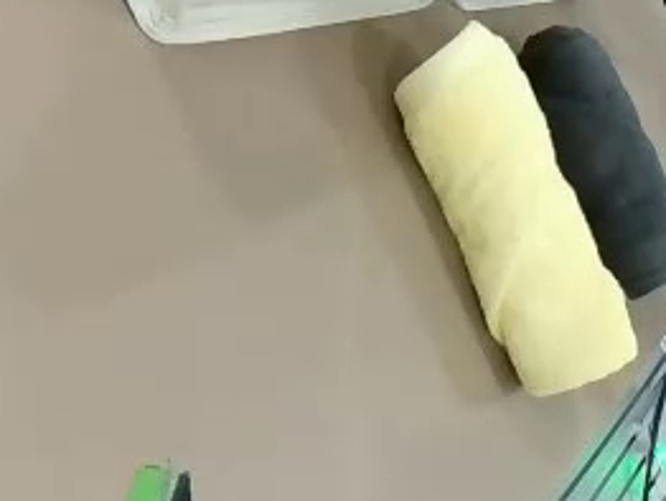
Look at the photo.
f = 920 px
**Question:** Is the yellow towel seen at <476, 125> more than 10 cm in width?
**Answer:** No.

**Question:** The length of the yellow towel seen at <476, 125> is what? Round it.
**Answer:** 8 in.

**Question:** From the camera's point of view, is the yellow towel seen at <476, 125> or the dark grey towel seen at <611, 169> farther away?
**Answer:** The dark grey towel.

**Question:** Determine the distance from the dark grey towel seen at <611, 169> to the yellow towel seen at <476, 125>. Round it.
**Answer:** 7 in.

